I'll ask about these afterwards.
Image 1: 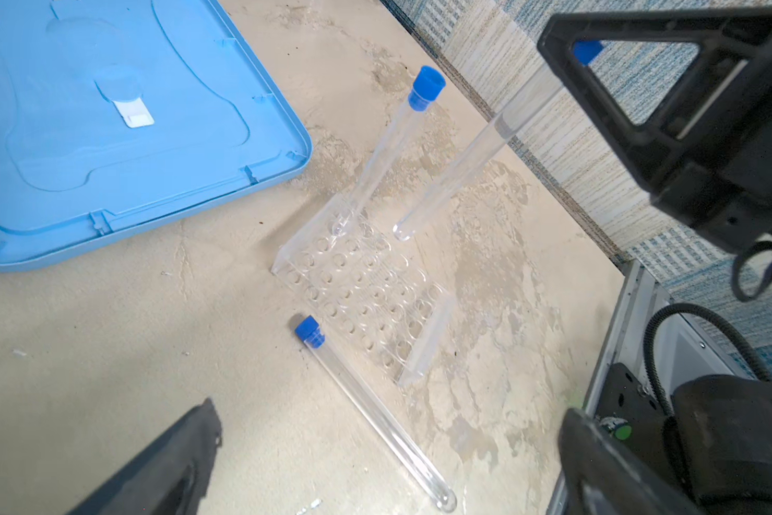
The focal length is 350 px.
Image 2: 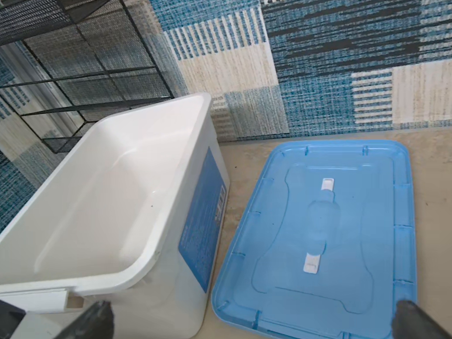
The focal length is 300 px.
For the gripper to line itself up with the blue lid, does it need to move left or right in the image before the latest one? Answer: left
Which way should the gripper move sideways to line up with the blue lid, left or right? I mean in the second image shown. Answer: right
